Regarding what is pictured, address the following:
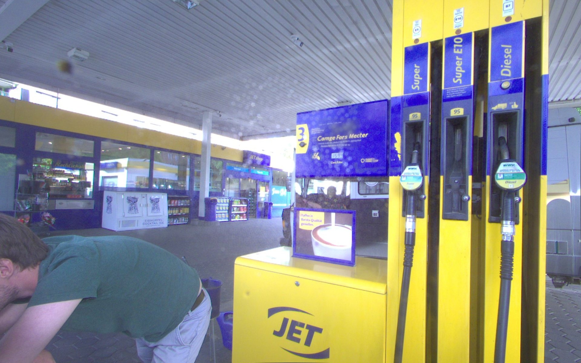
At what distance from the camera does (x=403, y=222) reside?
507 cm

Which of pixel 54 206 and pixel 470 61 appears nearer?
pixel 470 61

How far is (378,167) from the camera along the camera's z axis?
1.47 m

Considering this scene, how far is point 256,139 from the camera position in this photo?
17186 millimetres

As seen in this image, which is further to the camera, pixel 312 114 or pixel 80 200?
pixel 80 200

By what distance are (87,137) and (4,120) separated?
1.97m

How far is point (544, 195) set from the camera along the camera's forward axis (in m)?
1.04

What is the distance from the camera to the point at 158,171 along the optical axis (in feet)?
54.2

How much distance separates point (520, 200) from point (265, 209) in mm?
15817

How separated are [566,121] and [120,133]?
1152 cm

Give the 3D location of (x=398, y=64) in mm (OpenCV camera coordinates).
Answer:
(426, -467, 1179)

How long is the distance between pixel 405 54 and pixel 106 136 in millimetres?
10922

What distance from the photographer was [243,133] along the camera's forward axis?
655 inches

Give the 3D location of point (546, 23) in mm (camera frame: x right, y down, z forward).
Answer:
(874, -539, 1018)

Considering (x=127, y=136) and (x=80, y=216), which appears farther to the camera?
(x=127, y=136)

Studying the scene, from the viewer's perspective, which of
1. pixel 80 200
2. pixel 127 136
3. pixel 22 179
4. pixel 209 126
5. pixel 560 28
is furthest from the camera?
pixel 209 126

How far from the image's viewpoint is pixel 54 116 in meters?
8.66

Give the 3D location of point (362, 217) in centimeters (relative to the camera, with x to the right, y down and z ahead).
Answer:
(133, 54, 547)

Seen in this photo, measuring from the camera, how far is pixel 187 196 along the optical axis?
40.3ft

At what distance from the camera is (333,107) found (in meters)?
1.37

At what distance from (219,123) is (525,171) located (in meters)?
14.4

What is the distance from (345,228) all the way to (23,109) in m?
9.08

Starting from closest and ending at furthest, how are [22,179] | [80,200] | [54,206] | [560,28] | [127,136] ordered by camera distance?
1. [560,28]
2. [22,179]
3. [54,206]
4. [80,200]
5. [127,136]
